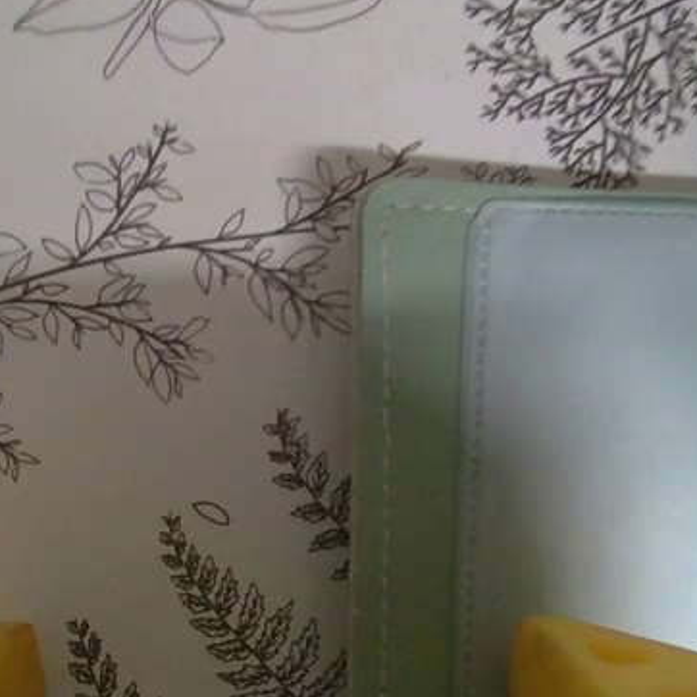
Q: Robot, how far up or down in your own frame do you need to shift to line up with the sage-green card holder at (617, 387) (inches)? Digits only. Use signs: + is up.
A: +1.1
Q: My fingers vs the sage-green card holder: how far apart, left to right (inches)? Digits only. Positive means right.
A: +1.7
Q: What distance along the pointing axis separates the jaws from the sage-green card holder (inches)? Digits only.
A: 0.7
